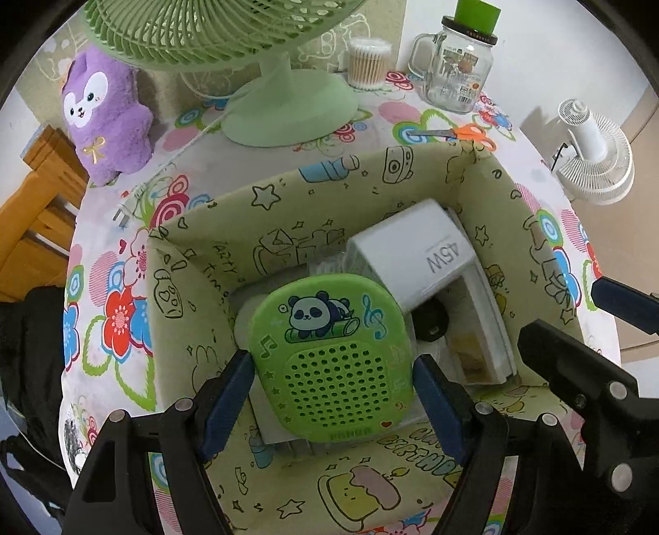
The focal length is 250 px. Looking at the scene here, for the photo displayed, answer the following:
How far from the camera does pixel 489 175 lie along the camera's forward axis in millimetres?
116

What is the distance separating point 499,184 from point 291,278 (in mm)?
153

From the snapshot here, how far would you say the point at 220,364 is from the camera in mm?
125

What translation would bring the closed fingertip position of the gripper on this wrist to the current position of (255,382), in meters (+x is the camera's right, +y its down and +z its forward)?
(-0.047, 0.024, 0.012)

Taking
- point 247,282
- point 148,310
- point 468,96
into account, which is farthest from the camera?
point 468,96

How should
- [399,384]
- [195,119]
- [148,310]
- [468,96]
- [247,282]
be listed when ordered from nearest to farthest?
1. [148,310]
2. [399,384]
3. [247,282]
4. [468,96]
5. [195,119]

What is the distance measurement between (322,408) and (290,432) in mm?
24

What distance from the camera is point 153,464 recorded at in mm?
145

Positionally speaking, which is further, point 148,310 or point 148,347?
point 148,347

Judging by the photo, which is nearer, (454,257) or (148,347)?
(454,257)

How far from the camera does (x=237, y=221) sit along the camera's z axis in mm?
110

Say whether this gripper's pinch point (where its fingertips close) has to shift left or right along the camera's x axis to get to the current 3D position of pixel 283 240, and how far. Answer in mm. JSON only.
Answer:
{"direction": "left", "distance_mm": 26}

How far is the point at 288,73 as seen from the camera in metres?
0.206

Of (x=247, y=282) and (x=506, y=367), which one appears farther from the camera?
(x=247, y=282)

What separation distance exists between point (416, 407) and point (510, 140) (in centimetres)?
37.3

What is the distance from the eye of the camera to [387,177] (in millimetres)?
116

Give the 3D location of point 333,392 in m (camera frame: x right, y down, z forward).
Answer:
(0.000, 0.049, 0.111)

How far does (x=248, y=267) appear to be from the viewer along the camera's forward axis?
0.151 meters

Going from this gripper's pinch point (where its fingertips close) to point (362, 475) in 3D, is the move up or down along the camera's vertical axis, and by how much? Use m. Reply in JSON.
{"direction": "down", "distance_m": 0.056}

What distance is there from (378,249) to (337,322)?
4.1 centimetres

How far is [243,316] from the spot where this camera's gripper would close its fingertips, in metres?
0.067

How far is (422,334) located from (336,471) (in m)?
0.099

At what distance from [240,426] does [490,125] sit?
17.66 inches

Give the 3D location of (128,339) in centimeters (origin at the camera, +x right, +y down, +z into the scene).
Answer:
(-19.3, 4.9, 17.8)

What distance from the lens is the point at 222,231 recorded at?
0.370 feet

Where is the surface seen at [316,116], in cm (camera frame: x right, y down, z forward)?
(-1.7, -19.0, 23.4)

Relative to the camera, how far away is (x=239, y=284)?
0.169 meters
